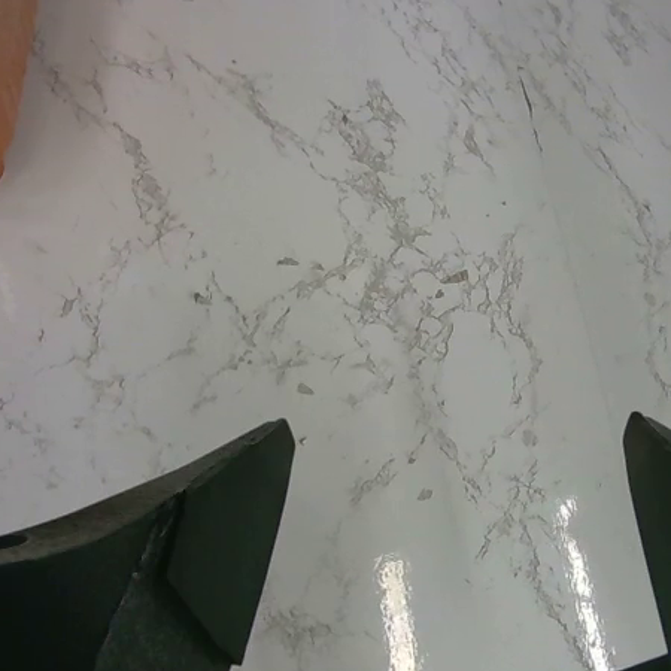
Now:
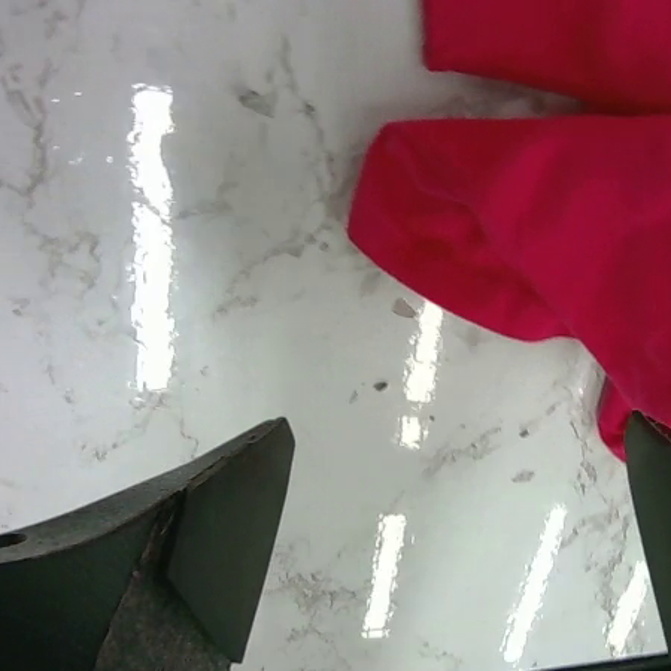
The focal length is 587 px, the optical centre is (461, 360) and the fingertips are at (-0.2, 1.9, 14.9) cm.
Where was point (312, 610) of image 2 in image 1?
[298, 651]
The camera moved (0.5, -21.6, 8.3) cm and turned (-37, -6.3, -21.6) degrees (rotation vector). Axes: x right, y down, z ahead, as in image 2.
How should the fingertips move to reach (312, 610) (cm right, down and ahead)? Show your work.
Match in image 1: (298, 651)
Lens distortion: small
Without the rotation = (298, 651) rotated by (37, 6.3, 21.6) degrees = (357, 195)
Shift in y = 195 - 610 = -415 px
Pixels from centre = 195 - 360 = -165 px
Depth = (focal length · move down - pixels from centre · move ahead) / shift = (587 · (-21.6) - (-165) · 8.3) / (-415) = (-12679.2 - (-1369.5)) / (-415) = -11309.7 / (-415) = 27.3 cm
Right of the camera ≈ -7.0 cm
Down from the camera ≈ 11.7 cm
Offset = (right, down, depth) - fingertips = (-7.0, 11.7, 27.3) - (-0.2, 1.9, 14.9) = (-6.8, 9.8, 12.4) cm
Would closing now pinch that exact spot? no
